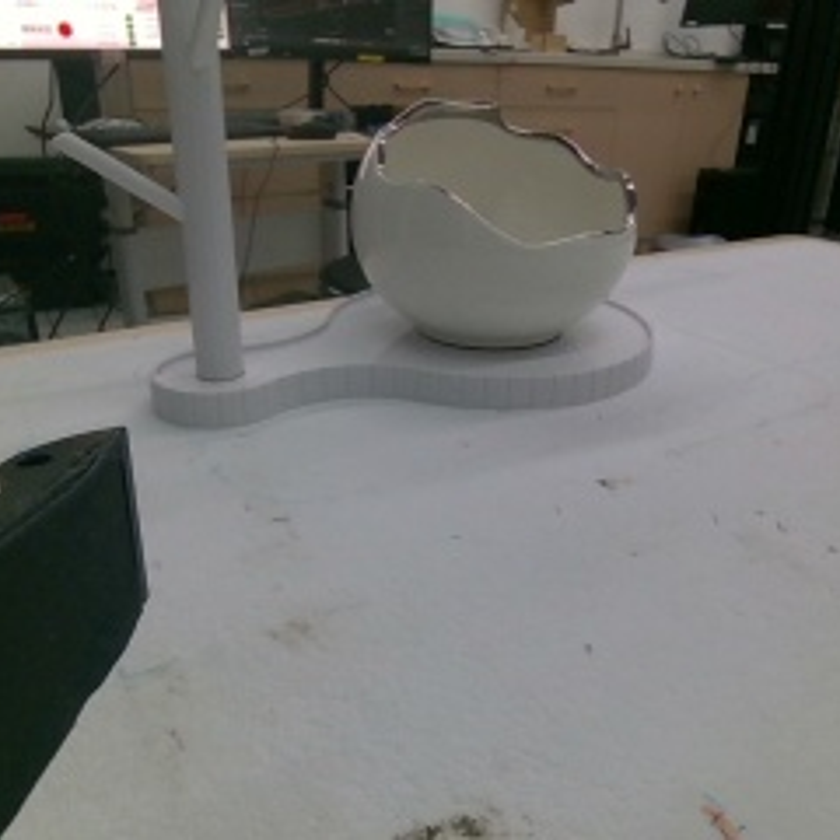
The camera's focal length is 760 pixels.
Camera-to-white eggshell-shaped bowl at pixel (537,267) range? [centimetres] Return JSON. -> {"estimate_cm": 31.9}
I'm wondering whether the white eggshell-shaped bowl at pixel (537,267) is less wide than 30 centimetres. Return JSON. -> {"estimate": true}
